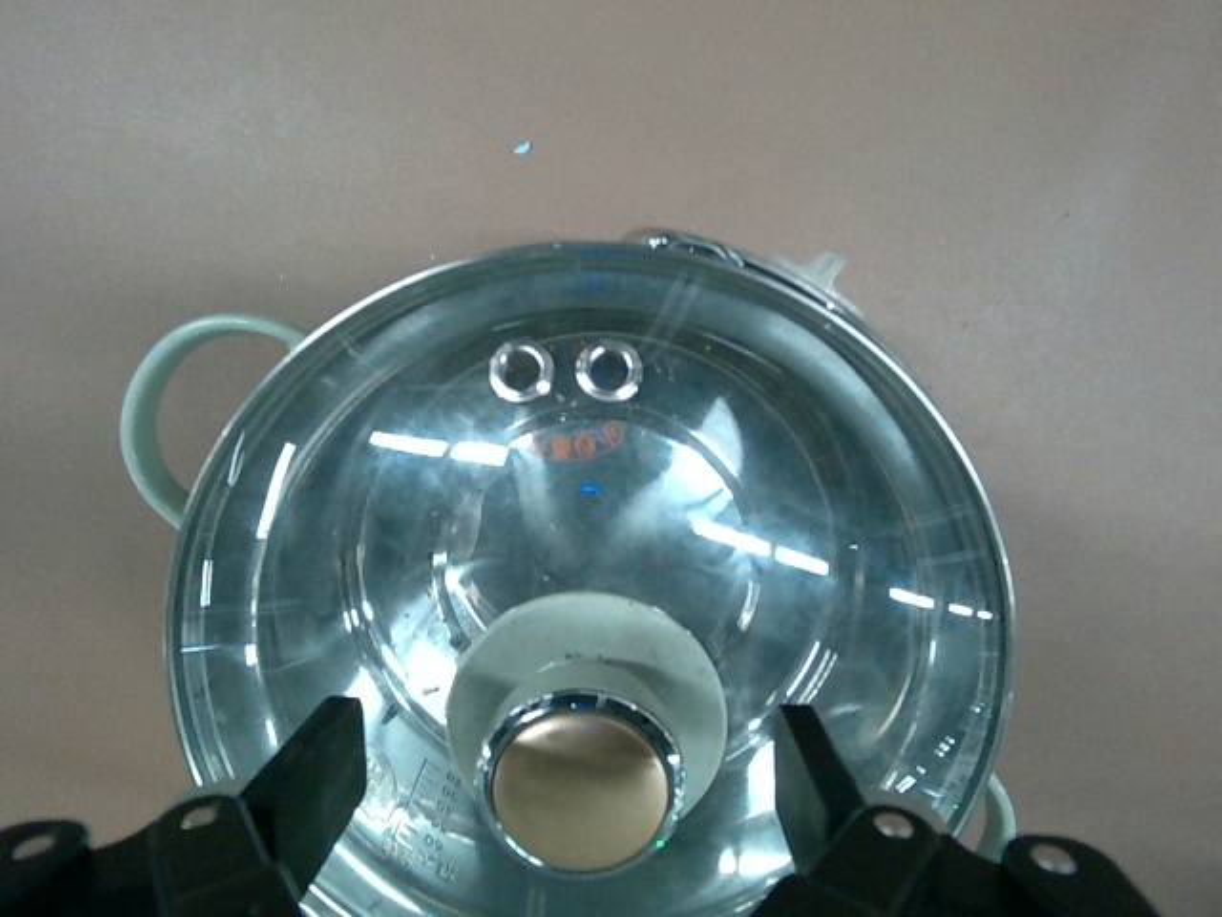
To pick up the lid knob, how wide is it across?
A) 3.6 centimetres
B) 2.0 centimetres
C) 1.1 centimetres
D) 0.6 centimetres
A
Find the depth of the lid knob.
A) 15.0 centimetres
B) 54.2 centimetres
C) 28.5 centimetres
A
